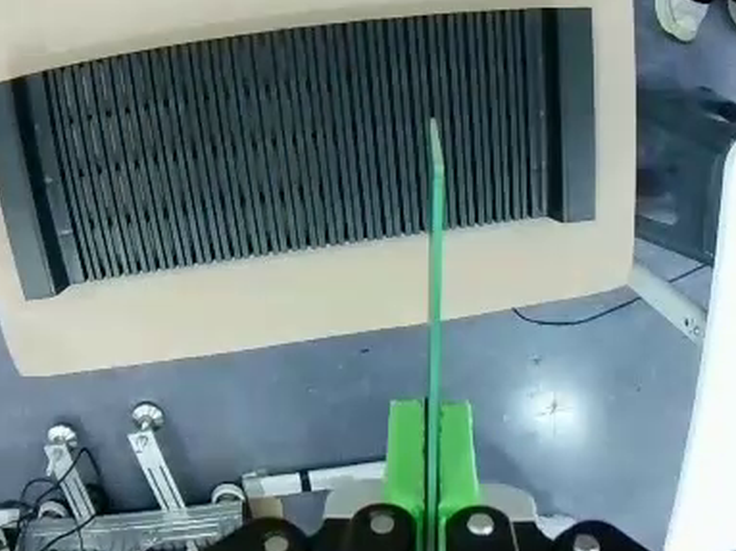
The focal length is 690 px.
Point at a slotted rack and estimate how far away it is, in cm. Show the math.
Pixel: (287, 154)
Edge pixels: (281, 31), (312, 246)
Apparent span = √((312 - 281)² + (246 - 31)²) = 217 px
Actual span ≈ 17.4 cm
Depth = focal length · actual span / apparent span = 690 · 17.4 / 217 = 55.3 cm
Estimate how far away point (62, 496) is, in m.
1.567
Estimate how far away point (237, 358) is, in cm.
157.6
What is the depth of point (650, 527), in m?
2.072
